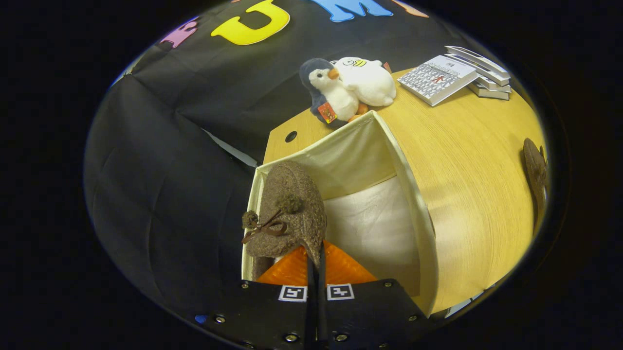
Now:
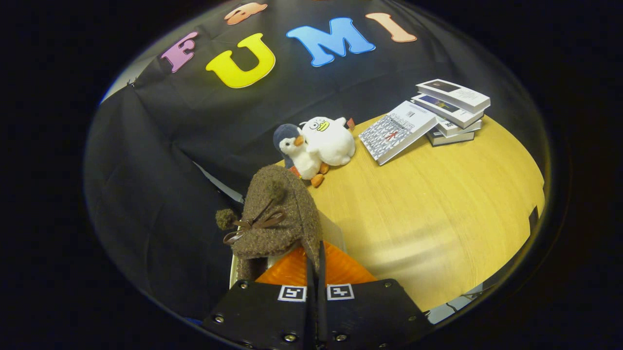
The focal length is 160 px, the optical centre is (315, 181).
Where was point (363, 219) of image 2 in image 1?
[429, 167]
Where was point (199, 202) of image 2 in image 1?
[208, 172]
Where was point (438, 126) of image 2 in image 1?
[479, 79]
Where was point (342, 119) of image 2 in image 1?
[378, 61]
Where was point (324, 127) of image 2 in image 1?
[361, 64]
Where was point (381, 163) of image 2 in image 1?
[433, 104]
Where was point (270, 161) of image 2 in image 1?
[291, 114]
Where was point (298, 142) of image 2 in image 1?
[332, 74]
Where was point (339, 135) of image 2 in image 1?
[381, 72]
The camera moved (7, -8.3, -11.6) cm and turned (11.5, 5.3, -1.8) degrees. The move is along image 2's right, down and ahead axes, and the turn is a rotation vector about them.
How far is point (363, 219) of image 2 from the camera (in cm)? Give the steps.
In image 1: (429, 167)
Lens distortion: too large to triangulate
Estimated depth ≈ 37.8 cm
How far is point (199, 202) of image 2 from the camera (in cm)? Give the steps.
In image 1: (208, 172)
Lens distortion: too large to triangulate
Estimated depth ≈ 74.1 cm
